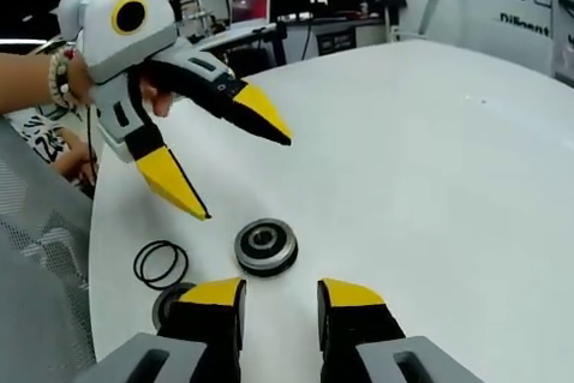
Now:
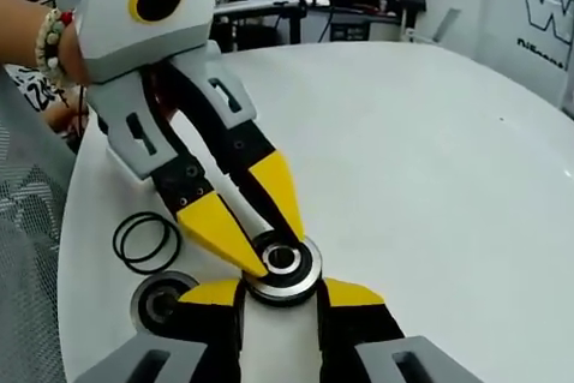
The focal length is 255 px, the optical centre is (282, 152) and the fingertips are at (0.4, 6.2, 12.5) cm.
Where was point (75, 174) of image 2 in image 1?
[94, 210]
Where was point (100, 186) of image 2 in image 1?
[117, 219]
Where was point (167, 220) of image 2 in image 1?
[176, 245]
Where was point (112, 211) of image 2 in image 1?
[130, 241]
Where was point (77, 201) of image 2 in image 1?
[99, 235]
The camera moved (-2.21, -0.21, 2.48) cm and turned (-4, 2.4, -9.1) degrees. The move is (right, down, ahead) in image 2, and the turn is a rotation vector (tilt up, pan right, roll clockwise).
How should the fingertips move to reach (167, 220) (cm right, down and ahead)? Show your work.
Same point in image 1: (176, 245)
Lens distortion: too large to triangulate
Estimated depth: about 16.2 cm
Right of the camera: about -8.1 cm
Down from the camera: about 4.8 cm
Offset = (right, down, depth) - fingertips = (-8.1, 4.8, 16.2) - (0.4, 6.2, 12.5) = (-8.5, -1.4, 3.7) cm
Between the fingers? no
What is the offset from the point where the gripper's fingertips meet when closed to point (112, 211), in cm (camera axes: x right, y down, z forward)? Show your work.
Same point in image 1: (130, 241)
Lens distortion: too large to triangulate
Estimated depth: about 16.4 cm
Right of the camera: about -13.3 cm
Down from the camera: about 4.6 cm
Offset = (right, down, depth) - fingertips = (-13.3, 4.6, 16.4) - (0.4, 6.2, 12.5) = (-13.7, -1.6, 3.9) cm
Between the fingers? no
